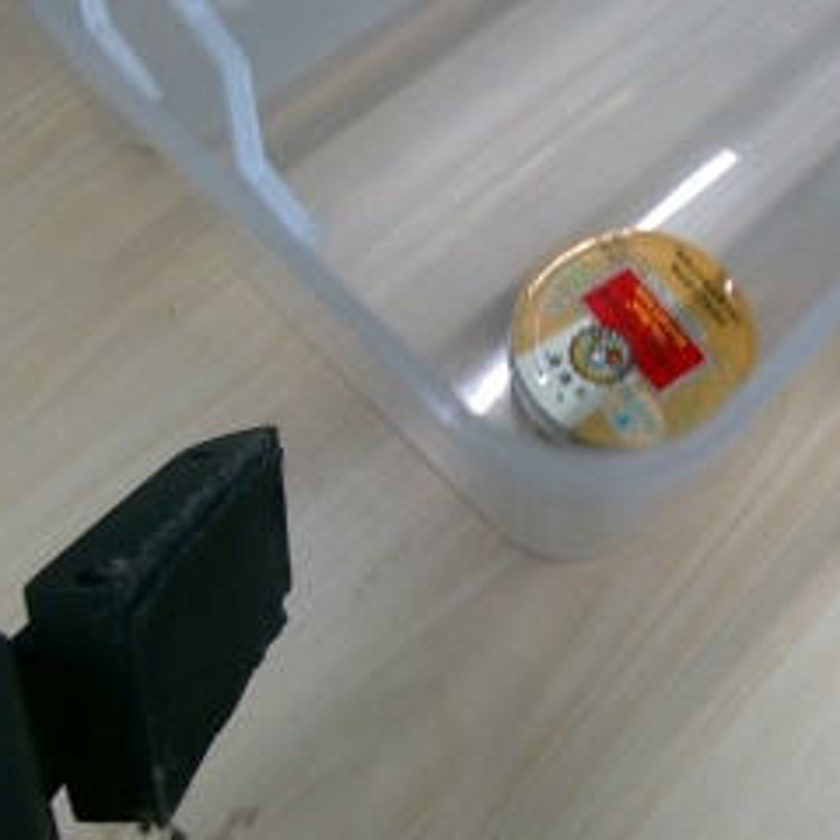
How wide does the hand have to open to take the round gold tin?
2.7 inches
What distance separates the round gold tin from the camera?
8.4 inches
